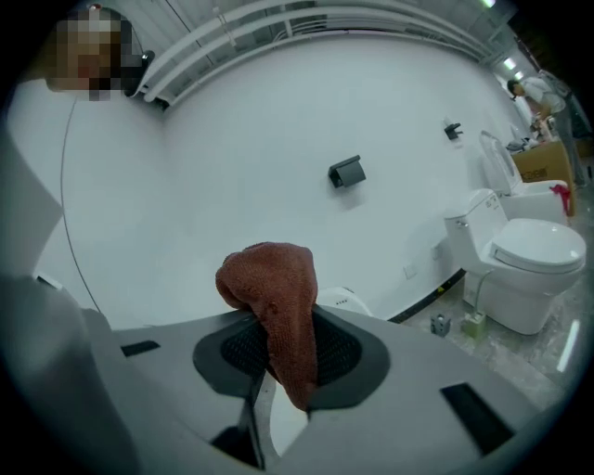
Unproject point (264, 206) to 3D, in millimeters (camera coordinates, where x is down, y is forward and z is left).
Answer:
(-178, 801, 186)

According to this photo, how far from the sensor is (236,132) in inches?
29.92

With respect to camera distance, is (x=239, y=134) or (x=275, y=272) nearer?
(x=275, y=272)

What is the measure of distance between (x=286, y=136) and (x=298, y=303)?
0.93 metres

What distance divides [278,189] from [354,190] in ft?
1.42

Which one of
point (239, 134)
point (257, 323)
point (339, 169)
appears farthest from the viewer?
point (239, 134)

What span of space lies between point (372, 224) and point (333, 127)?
0.64m

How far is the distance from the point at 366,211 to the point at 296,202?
40.3 cm

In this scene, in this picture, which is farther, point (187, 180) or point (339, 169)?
point (187, 180)

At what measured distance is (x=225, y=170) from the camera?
0.80m

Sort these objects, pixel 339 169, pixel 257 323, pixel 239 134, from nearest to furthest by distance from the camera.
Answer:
pixel 257 323 < pixel 339 169 < pixel 239 134

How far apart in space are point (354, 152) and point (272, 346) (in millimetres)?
928

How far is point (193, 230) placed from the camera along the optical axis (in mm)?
860

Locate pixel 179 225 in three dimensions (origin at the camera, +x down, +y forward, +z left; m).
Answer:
(-0.077, 0.832, 0.840)

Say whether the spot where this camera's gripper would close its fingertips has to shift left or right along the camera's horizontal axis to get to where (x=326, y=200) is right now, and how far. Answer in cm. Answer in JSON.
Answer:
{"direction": "right", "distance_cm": 17.4}

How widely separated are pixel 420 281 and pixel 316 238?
2.493 feet

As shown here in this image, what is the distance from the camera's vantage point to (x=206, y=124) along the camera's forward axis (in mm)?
768

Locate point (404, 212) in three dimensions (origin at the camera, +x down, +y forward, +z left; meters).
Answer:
(-0.143, 0.715, -0.647)

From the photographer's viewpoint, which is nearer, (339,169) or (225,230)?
(339,169)

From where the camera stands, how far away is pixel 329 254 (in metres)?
0.79

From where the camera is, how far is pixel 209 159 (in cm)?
79.5

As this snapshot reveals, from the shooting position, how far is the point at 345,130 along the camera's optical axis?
27.81 inches

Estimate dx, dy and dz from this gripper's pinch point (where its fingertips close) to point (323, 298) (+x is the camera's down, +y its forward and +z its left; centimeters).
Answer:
(19.1, 41.4, -11.3)

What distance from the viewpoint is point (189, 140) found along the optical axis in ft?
2.59

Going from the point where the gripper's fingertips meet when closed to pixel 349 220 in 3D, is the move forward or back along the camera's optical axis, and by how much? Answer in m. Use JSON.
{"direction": "forward", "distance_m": 0.653}

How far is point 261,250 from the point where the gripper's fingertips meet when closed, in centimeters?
4.9

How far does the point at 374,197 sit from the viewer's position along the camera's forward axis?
2.403ft
